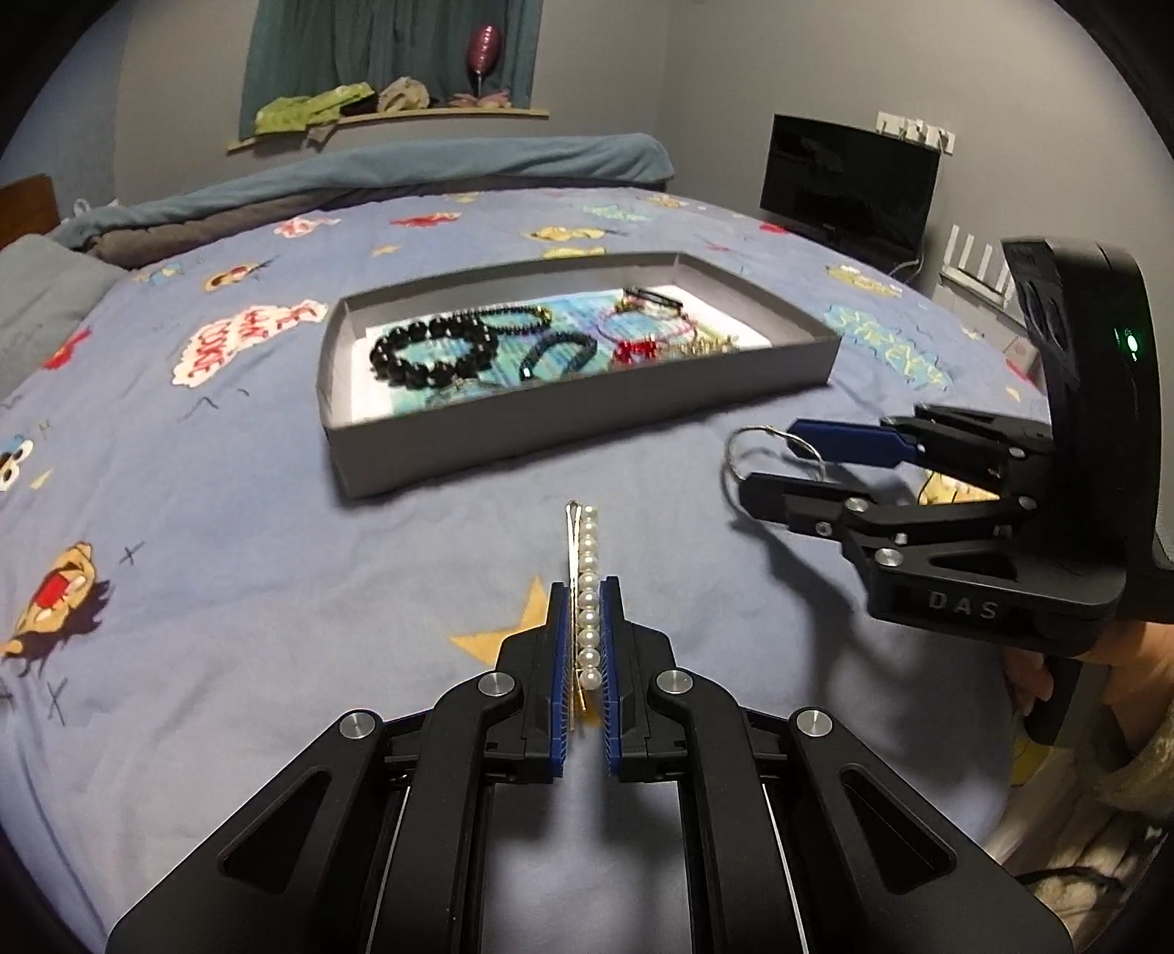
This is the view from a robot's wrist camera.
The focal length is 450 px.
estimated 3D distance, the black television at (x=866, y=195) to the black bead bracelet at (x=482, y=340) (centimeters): 157.1
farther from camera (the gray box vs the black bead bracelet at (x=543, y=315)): black bead bracelet
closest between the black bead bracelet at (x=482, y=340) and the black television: black bead bracelet
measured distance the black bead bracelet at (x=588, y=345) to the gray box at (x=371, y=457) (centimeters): 15.8
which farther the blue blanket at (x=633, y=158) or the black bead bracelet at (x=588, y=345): blue blanket
